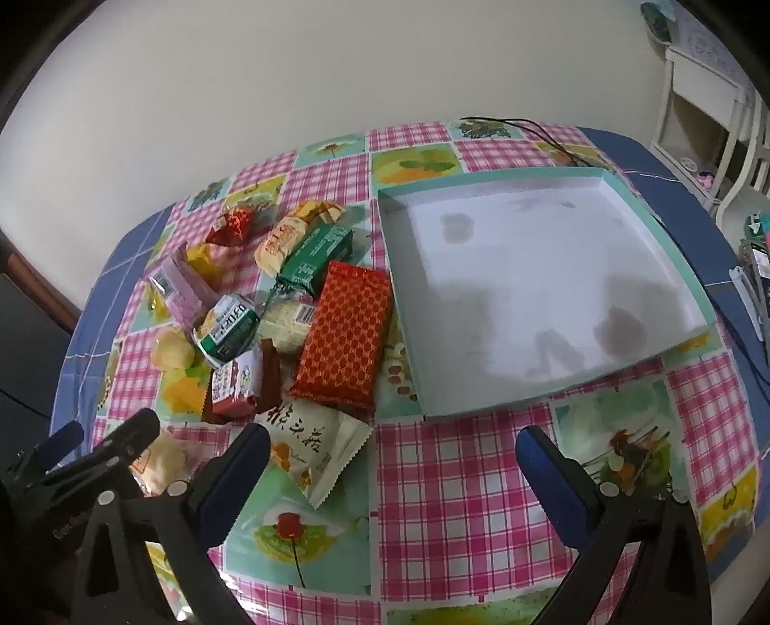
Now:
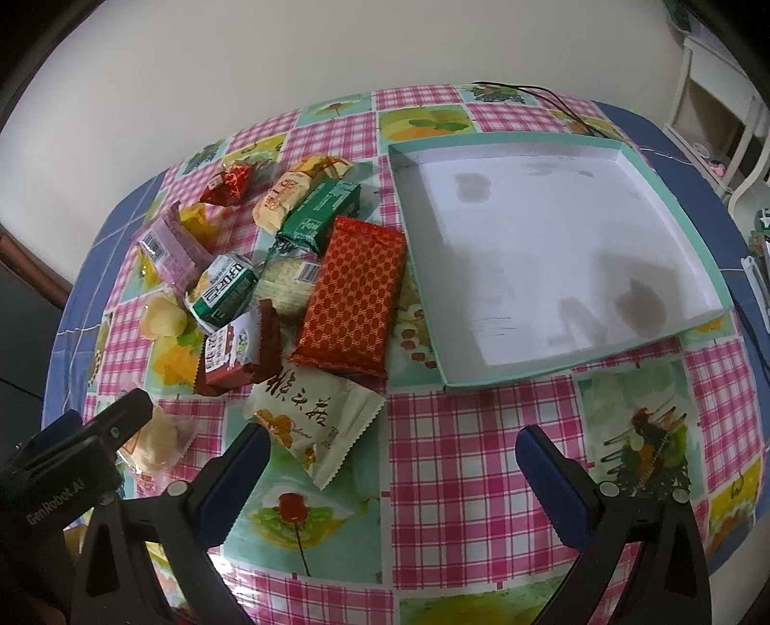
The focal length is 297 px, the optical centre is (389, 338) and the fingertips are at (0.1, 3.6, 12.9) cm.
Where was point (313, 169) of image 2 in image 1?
[309, 215]
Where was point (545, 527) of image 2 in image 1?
[524, 544]
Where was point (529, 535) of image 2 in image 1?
[508, 552]
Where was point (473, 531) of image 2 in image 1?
[454, 547]
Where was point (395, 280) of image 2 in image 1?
[383, 320]
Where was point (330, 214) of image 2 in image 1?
[324, 259]
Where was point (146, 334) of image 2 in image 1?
[156, 365]
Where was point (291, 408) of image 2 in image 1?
[289, 436]
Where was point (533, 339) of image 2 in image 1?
[511, 371]
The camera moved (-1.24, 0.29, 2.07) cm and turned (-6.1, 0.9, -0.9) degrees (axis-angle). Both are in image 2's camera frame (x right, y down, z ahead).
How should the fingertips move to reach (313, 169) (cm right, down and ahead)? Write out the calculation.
In image 1: (309, 215)
Lens distortion: too large to triangulate
Estimated depth: about 23.6 cm
Right of the camera: about -7.1 cm
Down from the camera: about -15.7 cm
From the fingertips = (right, down, depth) - fingertips = (-7.1, -15.7, 23.6) - (0.1, 3.6, 12.9) = (-7.2, -19.3, 10.7) cm
Between the fingers? no
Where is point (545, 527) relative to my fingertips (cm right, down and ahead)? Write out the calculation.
In image 1: (524, 544)
Lens distortion: too large to triangulate
Estimated depth: about 13.2 cm
Right of the camera: about 9.3 cm
Down from the camera: about 11.3 cm
From the fingertips = (right, down, depth) - fingertips = (9.3, 11.3, 13.2) - (0.1, 3.6, 12.9) = (9.2, 7.7, 0.3) cm
Between the fingers? no
